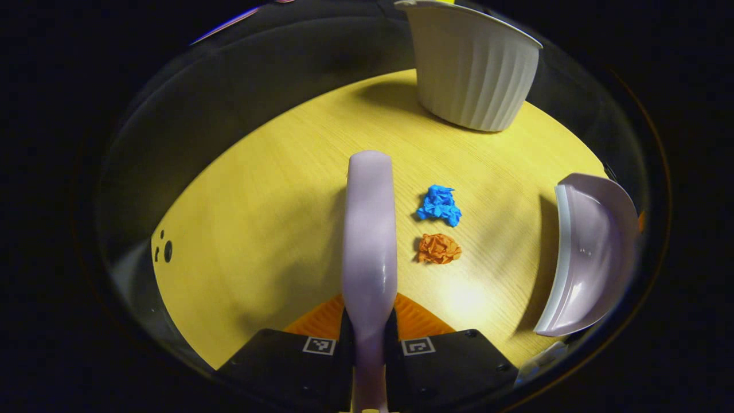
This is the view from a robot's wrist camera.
Question: So how far away from us is the spot at <472, 217> in this picture?
Answer: 6.8 inches

Question: What is the depth value of the spot at <351, 281>?
Answer: 4.1 inches

Question: depth check: the spot at <357, 311> vs the spot at <284, 120>, which is farther
Answer: the spot at <284, 120>

